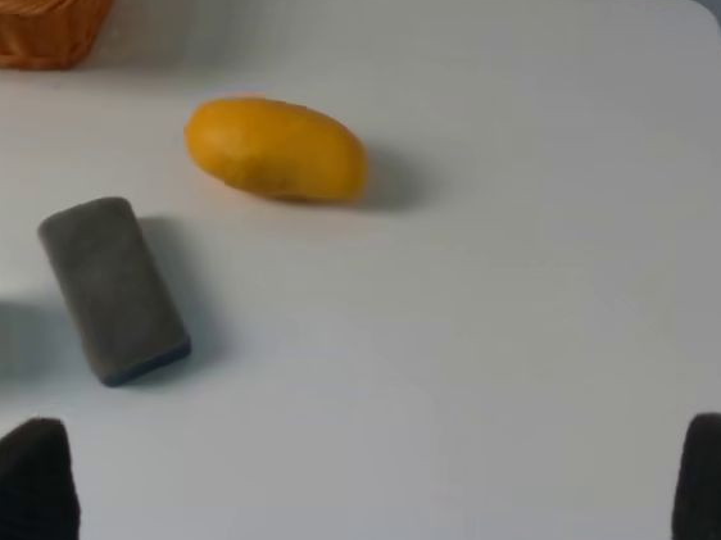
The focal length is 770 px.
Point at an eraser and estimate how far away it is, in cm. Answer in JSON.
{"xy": [118, 298], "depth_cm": 42.0}
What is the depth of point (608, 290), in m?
0.465
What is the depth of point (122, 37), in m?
0.566
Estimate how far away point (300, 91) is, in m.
0.545
